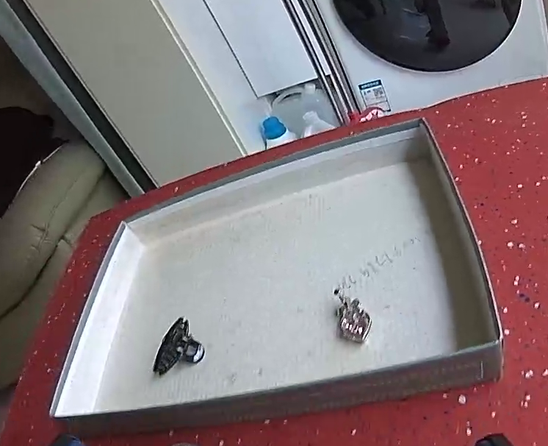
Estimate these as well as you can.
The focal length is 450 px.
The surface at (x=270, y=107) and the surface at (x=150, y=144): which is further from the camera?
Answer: The surface at (x=270, y=107)
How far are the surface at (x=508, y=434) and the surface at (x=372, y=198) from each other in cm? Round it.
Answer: 20 cm
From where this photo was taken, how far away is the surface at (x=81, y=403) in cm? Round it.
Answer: 29 cm
